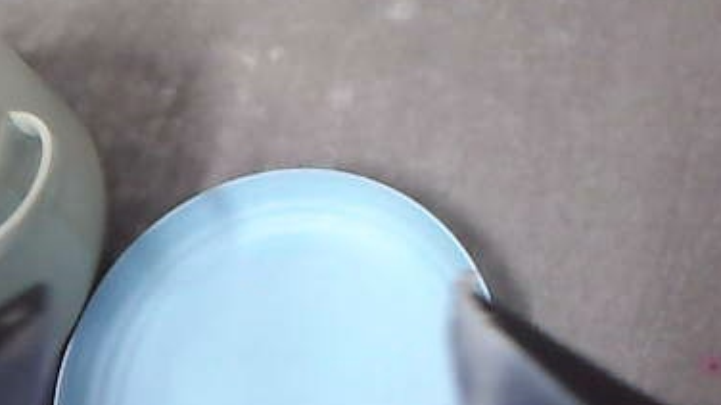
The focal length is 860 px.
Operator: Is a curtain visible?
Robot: No
